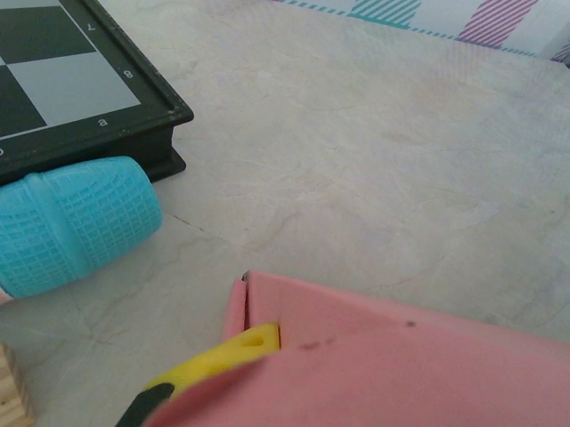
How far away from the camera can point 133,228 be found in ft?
0.46

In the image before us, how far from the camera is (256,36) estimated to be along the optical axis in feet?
1.00

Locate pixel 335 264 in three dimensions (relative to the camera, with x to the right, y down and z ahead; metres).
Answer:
(0.032, 0.029, 0.200)

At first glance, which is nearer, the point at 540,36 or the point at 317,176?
the point at 317,176

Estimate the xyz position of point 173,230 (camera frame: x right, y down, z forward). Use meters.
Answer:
(-0.055, 0.008, 0.180)

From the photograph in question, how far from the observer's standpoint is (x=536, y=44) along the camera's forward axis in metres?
0.53

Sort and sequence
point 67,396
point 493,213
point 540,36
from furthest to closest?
point 540,36 → point 493,213 → point 67,396

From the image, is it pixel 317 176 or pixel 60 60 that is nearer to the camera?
pixel 60 60

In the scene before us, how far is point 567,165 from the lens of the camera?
356mm

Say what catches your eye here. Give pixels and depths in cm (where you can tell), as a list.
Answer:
- pink lid [401, 356]
- teal bar [71, 222]: 12.2 cm

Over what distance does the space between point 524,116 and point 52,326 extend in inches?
18.48

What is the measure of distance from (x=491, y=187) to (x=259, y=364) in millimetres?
291

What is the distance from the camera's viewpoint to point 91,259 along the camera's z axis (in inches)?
5.17

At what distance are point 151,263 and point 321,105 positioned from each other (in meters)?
0.18

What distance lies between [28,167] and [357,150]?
205 mm

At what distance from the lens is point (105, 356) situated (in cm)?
14.1

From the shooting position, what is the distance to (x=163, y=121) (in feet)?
0.53

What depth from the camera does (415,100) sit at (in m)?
0.33
